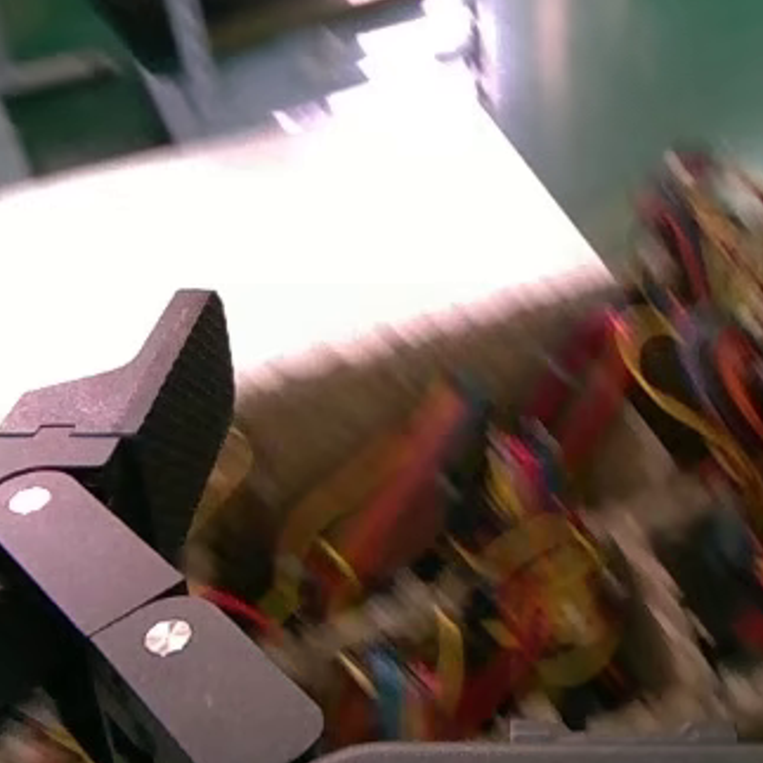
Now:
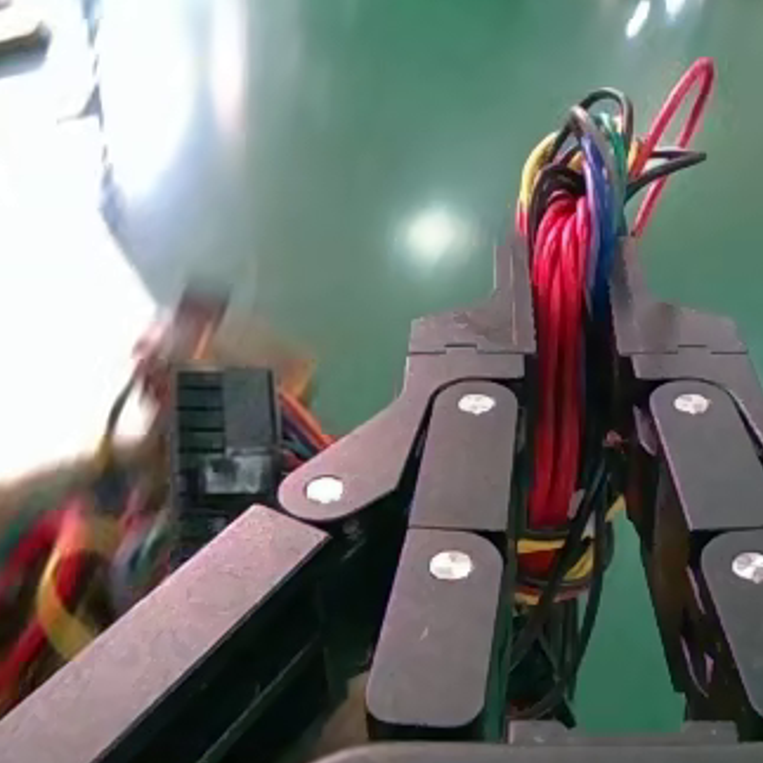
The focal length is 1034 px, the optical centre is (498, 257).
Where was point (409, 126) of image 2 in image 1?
[751, 63]
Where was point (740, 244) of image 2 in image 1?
out of view
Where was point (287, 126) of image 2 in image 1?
[631, 66]
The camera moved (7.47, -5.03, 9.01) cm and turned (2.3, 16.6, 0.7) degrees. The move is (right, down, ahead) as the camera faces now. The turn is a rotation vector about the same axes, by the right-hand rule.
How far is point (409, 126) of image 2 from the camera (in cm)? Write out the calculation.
Same point in image 1: (751, 63)
Lens distortion: small
Without the rotation = (751, 63) rotated by (-2.3, -16.6, -0.7) degrees = (444, 109)
Parallax in x = 444 - 409 = 35 px
Pixels from centre = 444 - 498 = -54 px
Depth = (focal length * move right - pixels from centre * move ahead) / parallax = (1034 * 7.47 - (-54) * 9.01) / 35 = (7723.98 - (-486.54)) / 35 = 8210.52 / 35 = 234.6 cm
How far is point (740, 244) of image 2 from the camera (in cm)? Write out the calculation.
Same point in image 1: out of view, so can't triangulate
Depth by eye ≈ 212.3 cm
